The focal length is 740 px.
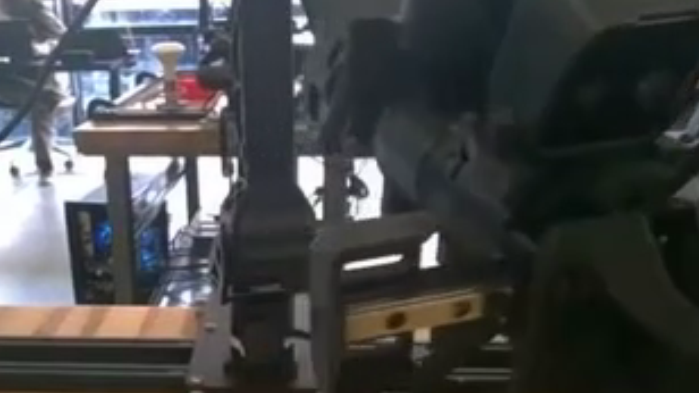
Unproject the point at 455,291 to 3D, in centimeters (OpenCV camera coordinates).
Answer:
(3.0, 2.8, 21.7)

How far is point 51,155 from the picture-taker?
416.8 centimetres

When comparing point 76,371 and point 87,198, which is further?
point 87,198

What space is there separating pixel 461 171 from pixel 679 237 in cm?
7.1

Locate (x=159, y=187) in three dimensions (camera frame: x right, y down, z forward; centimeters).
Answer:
(-66.7, -3.2, 254.0)

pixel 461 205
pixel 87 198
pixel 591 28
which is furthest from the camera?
pixel 87 198

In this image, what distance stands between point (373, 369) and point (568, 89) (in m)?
0.096

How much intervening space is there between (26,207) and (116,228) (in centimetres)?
214.7

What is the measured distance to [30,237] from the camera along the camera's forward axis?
3.315 metres

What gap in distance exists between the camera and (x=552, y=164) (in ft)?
0.765

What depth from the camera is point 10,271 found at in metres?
2.923

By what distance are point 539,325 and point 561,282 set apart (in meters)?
0.015

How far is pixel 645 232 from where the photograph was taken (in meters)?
0.209

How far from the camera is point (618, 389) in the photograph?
0.207 metres

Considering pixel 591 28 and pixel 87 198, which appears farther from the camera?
pixel 87 198

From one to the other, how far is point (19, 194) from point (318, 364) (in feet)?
13.683

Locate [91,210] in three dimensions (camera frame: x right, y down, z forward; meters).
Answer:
(-0.853, 0.042, 2.354)

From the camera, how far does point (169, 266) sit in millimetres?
2621

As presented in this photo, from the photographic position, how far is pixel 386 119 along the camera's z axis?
1.057 ft

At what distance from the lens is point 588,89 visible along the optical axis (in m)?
0.222

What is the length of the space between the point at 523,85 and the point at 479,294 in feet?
0.206

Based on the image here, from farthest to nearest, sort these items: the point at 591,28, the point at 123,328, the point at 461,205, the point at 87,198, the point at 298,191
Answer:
1. the point at 87,198
2. the point at 123,328
3. the point at 298,191
4. the point at 461,205
5. the point at 591,28

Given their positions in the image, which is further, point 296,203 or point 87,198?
point 87,198
